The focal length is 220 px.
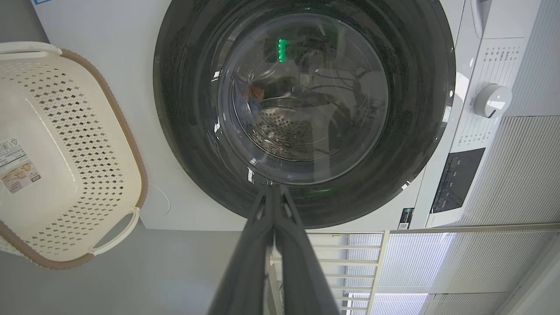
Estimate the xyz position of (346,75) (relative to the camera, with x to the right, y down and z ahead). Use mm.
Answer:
(111, -125, 344)

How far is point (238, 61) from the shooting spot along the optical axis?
1.142ft

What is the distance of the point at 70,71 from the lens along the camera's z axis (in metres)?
0.31

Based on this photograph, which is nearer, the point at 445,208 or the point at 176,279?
the point at 445,208

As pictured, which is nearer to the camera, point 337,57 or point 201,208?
point 337,57

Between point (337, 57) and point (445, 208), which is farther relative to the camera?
point (445, 208)

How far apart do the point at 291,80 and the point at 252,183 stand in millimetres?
202

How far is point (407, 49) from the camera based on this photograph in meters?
0.29

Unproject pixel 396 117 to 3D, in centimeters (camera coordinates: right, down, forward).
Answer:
(19.0, -5.7, 34.0)

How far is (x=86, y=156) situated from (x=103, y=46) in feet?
0.68

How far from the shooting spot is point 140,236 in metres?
0.56

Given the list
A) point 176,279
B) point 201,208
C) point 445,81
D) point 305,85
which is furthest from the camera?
point 176,279

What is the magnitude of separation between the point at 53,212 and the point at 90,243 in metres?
0.12

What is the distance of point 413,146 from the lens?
33.7 cm

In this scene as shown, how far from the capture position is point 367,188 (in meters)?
0.39

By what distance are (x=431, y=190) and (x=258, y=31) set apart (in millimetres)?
431

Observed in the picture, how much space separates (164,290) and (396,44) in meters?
0.84

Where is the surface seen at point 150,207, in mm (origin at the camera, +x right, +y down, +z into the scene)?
(-304, 132, 507)

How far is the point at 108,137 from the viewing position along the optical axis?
1.260 ft

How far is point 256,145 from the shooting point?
1.371 ft

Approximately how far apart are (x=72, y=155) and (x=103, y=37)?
0.23 meters

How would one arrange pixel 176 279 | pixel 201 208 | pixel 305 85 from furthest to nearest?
pixel 176 279, pixel 201 208, pixel 305 85

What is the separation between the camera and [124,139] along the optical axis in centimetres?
38.8
